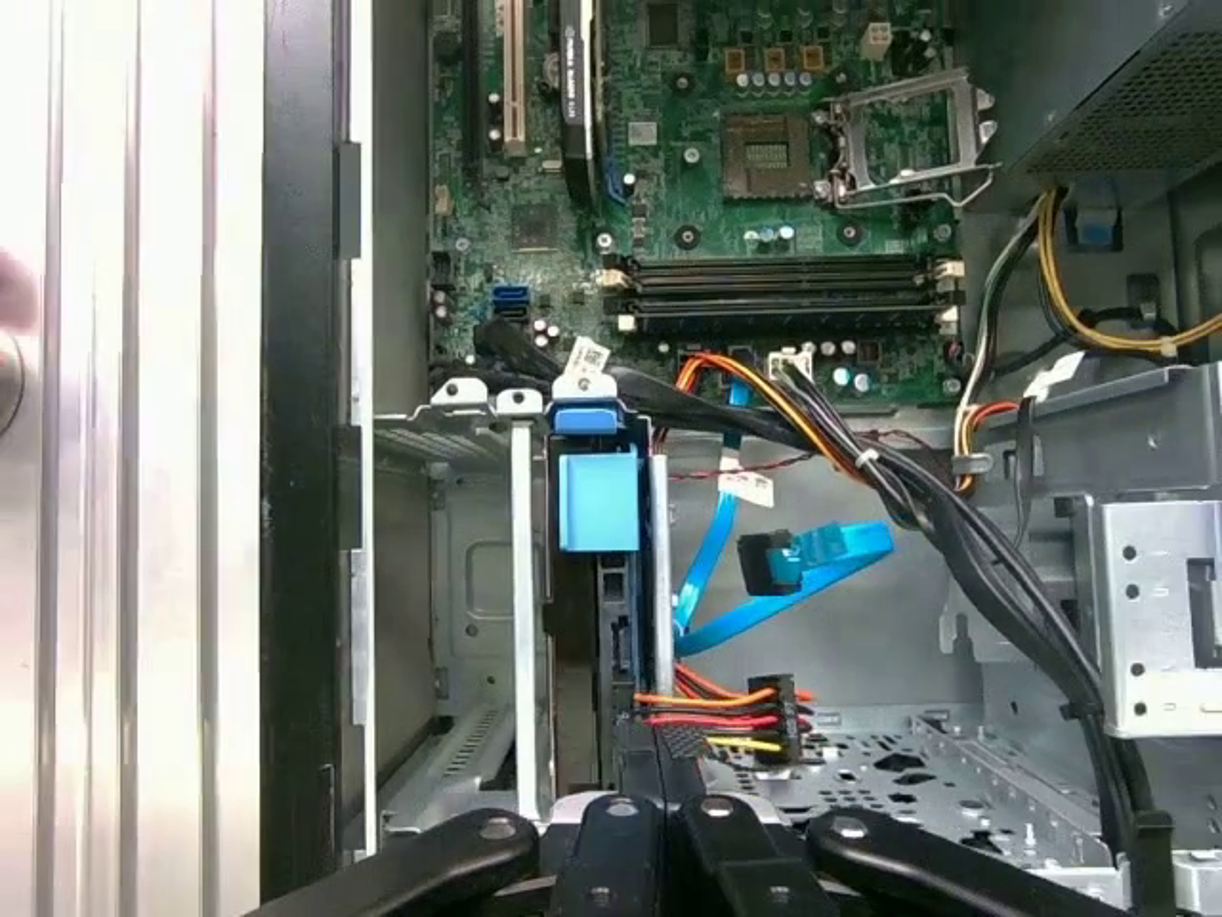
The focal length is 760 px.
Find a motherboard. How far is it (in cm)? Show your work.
Position in the image: (638, 153)
Endpoints: (432, 205), (949, 205)
Size in pixels = 949 - 432 = 517 px
True size ≈ 23.9 cm
Depth = focal length * true size / size in pixels = 760 * 23.9 / 517 = 35.1 cm
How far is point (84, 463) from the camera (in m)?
0.37
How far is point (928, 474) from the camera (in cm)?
28.5
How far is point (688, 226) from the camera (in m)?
0.35
